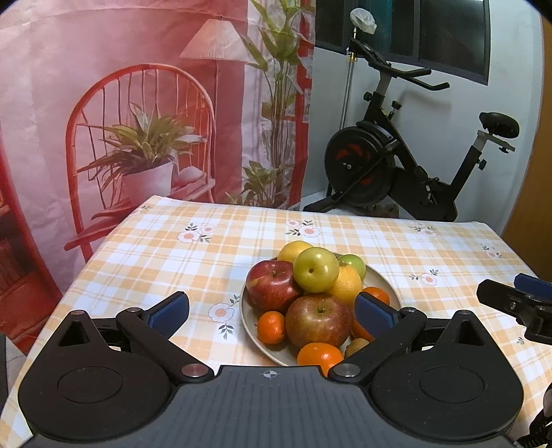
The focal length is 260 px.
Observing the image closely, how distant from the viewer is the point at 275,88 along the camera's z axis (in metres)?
0.778

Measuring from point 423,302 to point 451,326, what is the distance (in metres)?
0.301

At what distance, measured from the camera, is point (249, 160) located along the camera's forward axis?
2.742 ft

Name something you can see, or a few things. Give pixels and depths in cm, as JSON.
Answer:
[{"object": "black exercise bike", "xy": [411, 186], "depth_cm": 117.4}, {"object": "green apple", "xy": [316, 269], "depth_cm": 24.5}, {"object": "beige plate", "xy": [246, 316], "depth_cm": 26.9}, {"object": "red-yellow apple", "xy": [317, 320], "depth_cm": 22.3}, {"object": "red apple", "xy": [272, 285], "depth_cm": 26.5}, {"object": "printed backdrop", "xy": [137, 120], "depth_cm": 47.7}]

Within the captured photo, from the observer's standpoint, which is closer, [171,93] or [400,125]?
[171,93]

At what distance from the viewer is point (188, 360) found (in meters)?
0.067

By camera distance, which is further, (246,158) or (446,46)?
(446,46)

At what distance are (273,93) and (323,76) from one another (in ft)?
2.686

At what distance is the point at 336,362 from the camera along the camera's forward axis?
190mm

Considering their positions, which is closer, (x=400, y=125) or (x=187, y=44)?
(x=187, y=44)

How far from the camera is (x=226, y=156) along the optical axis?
753 millimetres

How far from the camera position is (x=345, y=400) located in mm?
47

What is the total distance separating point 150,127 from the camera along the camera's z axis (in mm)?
510

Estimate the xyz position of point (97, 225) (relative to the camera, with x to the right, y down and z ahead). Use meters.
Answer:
(-0.397, -0.019, 0.498)

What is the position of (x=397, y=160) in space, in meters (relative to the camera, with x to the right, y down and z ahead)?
(0.693, -0.396, 1.243)

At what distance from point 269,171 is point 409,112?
102.6cm

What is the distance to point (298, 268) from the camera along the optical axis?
25.3 centimetres

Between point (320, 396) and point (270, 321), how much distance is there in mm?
207
